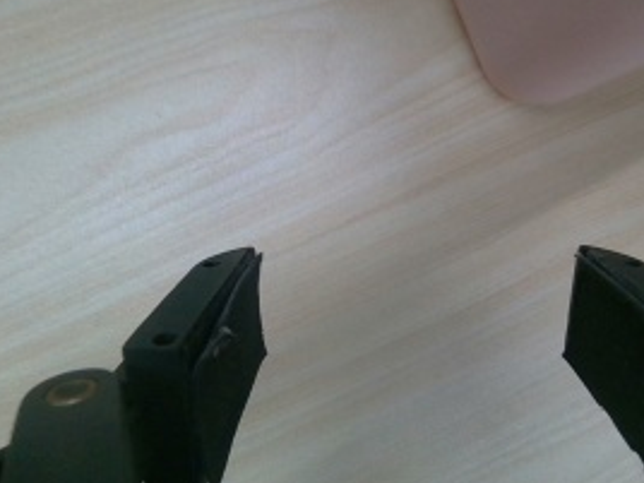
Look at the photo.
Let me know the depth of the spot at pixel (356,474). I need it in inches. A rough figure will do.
7 inches.

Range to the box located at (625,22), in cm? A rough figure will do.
19 centimetres.

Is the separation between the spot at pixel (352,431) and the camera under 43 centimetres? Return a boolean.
True

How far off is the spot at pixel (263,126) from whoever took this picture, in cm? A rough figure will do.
18 centimetres.

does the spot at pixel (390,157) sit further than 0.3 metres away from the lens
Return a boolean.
False

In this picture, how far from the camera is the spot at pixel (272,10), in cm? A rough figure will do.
18 centimetres.

